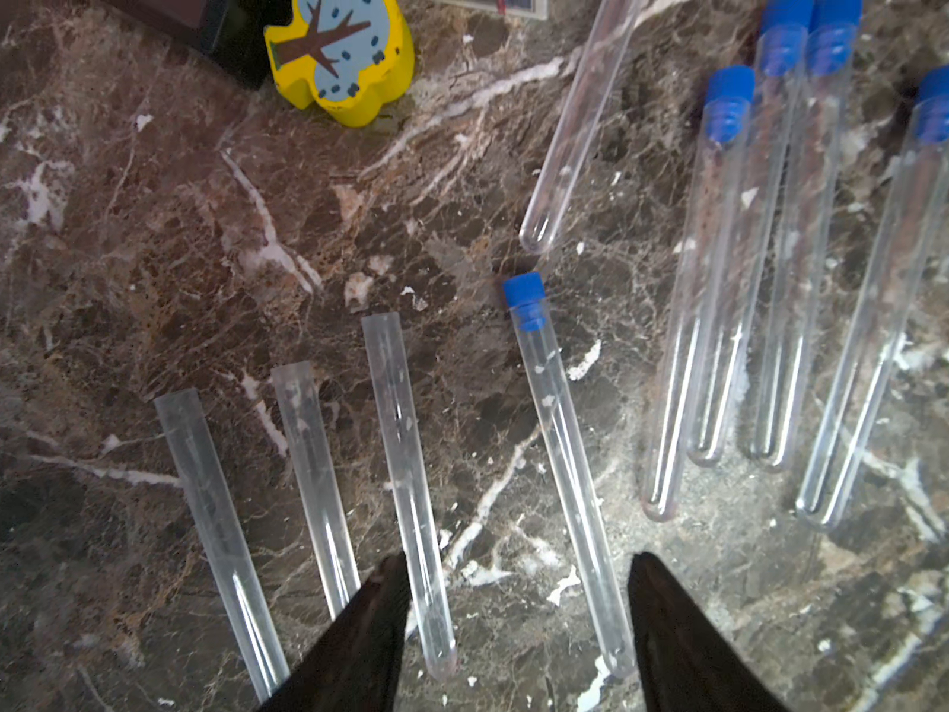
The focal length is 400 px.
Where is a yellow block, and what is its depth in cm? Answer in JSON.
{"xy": [349, 99], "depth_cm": 15.5}
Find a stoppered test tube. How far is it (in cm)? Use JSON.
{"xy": [559, 443], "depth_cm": 16.9}
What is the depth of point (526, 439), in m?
0.17
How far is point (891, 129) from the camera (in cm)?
14.9
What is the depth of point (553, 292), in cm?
16.6
